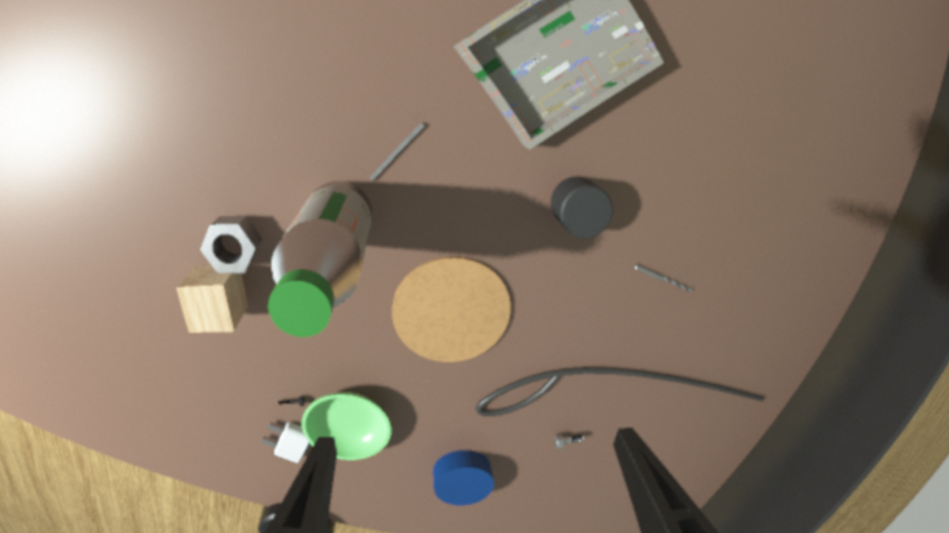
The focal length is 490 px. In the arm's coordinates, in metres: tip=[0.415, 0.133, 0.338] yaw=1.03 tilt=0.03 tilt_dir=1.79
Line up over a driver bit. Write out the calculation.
Driver bit: pixel (396, 151)
Going straight down, the gripper lands at: (426, 147)
Gap right in the picture: about -0.021 m
Gap up in the picture: about -0.002 m
Picture right, in the arm's axes = (cos(yaw), sin(yaw)) = (cos(1.03), sin(1.03)) = (0.515, 0.857)
Picture up, in the arm's axes = (-sin(yaw), cos(yaw)) = (-0.857, 0.515)
Move = gap right * picture right + gap up * picture up = -0.021 * (0.515, 0.857) + (-0.002) * (-0.857, 0.515) = (-0.009, -0.019) m
Target = tip + move = (0.415, 0.133) + (-0.009, -0.019) = (0.406, 0.114) m
Distance to move = sqrt((-0.009)^2 + (-0.019)^2) = 0.021 m
Lined up before the move (within 0.02 m)? 0.021 >= 0.02, so no
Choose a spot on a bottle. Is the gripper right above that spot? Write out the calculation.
Bottle: pixel (320, 258)
Going straight down, the gripper lands at: (426, 147)
Gap right in the picture: about -0.057 m
Gap up in the picture: about -0.032 m
Picture right, in the arm's axes = (cos(yaw), sin(yaw)) = (cos(1.03), sin(1.03)) = (0.515, 0.857)
Picture up, in the arm's axes = (-sin(yaw), cos(yaw)) = (-0.857, 0.515)
Move = gap right * picture right + gap up * picture up = -0.057 * (0.515, 0.857) + (-0.032) * (-0.857, 0.515) = (-0.002, -0.065) m
Target = tip + move = (0.415, 0.133) + (-0.002, -0.065) = (0.413, 0.068) m
Distance to move = sqrt((-0.002)^2 + (-0.065)^2) = 0.065 m
Lined up (within 0.02 m)? 0.065 >= 0.02, so no
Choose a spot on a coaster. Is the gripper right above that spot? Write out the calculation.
Coaster: pixel (451, 310)
Going straight down, the gripper lands at: (426, 147)
Gap right in the picture: about 0.018 m
Gap up in the picture: about -0.128 m
Picture right, in the arm's axes = (cos(yaw), sin(yaw)) = (cos(1.03), sin(1.03)) = (0.515, 0.857)
Picture up, in the arm's axes = (-sin(yaw), cos(yaw)) = (-0.857, 0.515)
Move = gap right * picture right + gap up * picture up = 0.018 * (0.515, 0.857) + (-0.128) * (-0.857, 0.515) = (0.119, -0.050) m
Target = tip + move = (0.415, 0.133) + (0.119, -0.050) = (0.534, 0.083) m
Distance to move = sqrt(0.119^2 + (-0.050)^2) = 0.129 m
Lined up (within 0.02 m)? 0.129 >= 0.02, so no
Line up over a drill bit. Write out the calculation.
Drill bit: pixel (660, 277)
Going straight down, the gripper lands at: (426, 147)
Gap right in the picture: about 0.196 m
Gap up in the picture: about -0.101 m
Picture right, in the arm's axes = (cos(yaw), sin(yaw)) = (cos(1.03), sin(1.03)) = (0.515, 0.857)
Picture up, in the arm's axes = (-sin(yaw), cos(yaw)) = (-0.857, 0.515)
Move = gap right * picture right + gap up * picture up = 0.196 * (0.515, 0.857) + (-0.101) * (-0.857, 0.515) = (0.187, 0.116) m
Target = tip + move = (0.415, 0.133) + (0.187, 0.116) = (0.602, 0.249) m
Distance to move = sqrt(0.187^2 + 0.116^2) = 0.220 m
Lined up before the move (within 0.02 m)? 0.220 >= 0.02, so no
